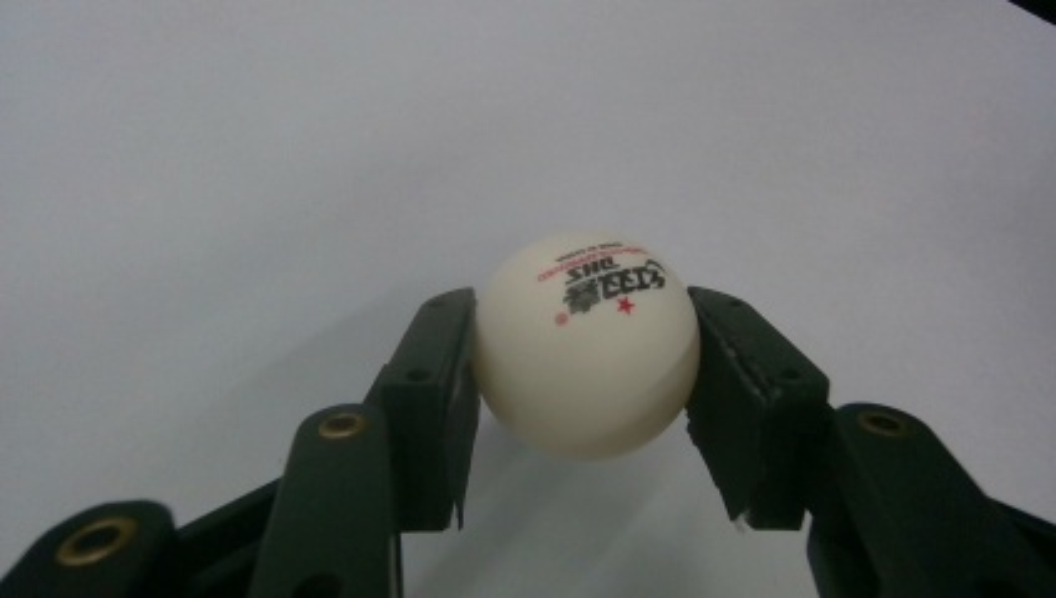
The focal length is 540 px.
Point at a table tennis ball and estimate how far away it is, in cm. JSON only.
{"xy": [589, 335], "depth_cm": 6.5}
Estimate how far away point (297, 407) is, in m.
0.12
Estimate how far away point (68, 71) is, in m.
0.17
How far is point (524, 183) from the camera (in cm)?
17.5
